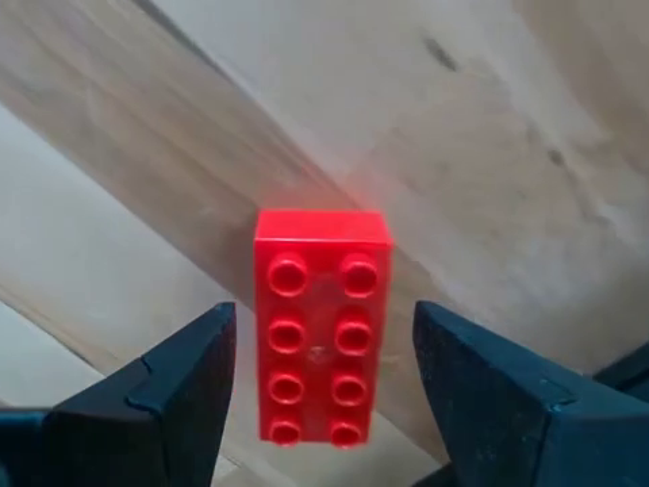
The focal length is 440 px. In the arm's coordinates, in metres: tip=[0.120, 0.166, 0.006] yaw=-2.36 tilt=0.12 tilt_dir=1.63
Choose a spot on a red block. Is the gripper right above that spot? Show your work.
Red block: at (319, 344)
Spot straight below the gripper: (330, 319)
Gap right in the image ≈ -0.002 m
Gap up in the image ≈ -0.005 m
Image right, in the arm's axes = (cos(yaw), sin(yaw)) = (cos(-2.36), sin(-2.36)) = (-0.710, -0.704)
Image up, in the arm's axes = (-sin(yaw), cos(yaw)) = (0.704, -0.710)
Move = gap right · image right + gap up · image up = -0.002 · (-0.710, -0.704) + (-0.005) · (0.704, -0.710) = (-0.002, 0.005) m
Target = tip + move = (0.120, 0.166) + (-0.002, 0.005) = (0.118, 0.171) m
Distance to move = √((-0.002)² + 0.005²) = 0.005 m
Lined up (within 0.02 m)? 0.005 < 0.02, so yes
